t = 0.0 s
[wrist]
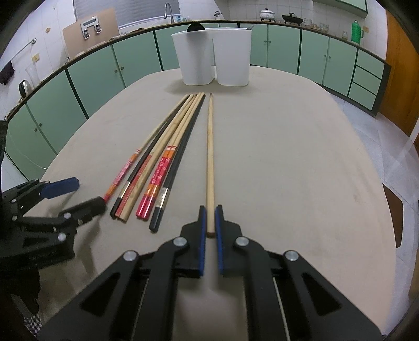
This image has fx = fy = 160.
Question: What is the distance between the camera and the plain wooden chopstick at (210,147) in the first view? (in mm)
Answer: 172

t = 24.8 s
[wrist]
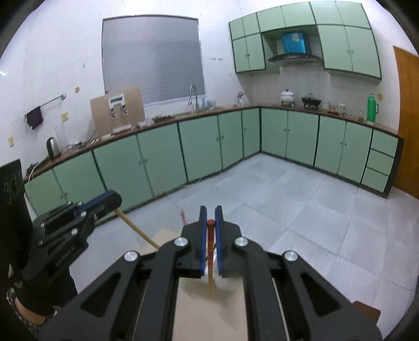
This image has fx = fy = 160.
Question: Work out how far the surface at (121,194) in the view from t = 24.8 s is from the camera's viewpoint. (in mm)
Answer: 1402

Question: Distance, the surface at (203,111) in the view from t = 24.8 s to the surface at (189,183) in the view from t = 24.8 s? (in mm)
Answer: 878

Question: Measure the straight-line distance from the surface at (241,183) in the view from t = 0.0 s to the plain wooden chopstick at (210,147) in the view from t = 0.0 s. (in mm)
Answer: 55

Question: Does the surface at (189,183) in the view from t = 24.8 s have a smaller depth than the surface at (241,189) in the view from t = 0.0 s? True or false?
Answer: False

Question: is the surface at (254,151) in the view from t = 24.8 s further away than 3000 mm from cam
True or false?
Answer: False

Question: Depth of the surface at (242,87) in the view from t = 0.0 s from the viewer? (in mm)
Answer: 278

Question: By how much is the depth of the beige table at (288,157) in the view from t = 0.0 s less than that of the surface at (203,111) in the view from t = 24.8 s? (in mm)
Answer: 1700

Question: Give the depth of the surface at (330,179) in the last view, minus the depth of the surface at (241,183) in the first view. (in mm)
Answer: 1480

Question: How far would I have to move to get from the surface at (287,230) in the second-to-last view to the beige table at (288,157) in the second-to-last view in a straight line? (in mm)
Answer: 81

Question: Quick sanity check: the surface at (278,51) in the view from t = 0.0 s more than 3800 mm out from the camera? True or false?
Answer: False

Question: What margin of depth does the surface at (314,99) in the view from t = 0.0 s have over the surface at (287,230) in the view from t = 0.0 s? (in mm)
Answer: 133

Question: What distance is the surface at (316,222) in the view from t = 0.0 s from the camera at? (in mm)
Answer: 109

